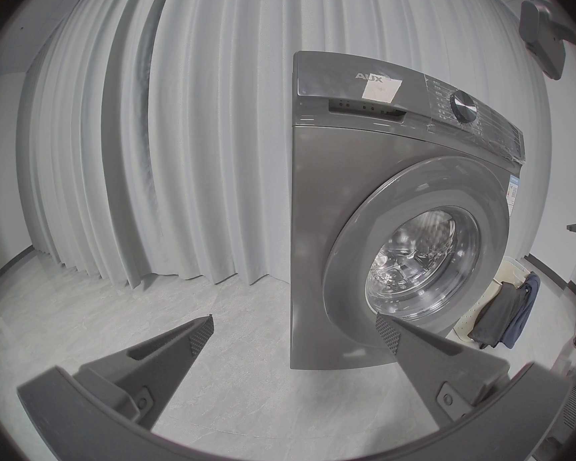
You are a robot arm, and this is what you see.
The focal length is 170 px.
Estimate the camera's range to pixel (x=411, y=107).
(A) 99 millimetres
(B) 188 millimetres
(B)
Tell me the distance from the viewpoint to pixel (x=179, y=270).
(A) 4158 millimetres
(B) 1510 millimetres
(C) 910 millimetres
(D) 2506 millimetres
(C)
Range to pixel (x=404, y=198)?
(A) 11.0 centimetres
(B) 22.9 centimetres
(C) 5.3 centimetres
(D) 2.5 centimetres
(B)
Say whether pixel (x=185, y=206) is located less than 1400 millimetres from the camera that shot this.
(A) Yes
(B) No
(A)
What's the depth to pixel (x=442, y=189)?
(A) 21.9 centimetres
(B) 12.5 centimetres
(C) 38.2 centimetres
(A)
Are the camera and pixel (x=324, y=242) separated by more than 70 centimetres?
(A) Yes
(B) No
(B)
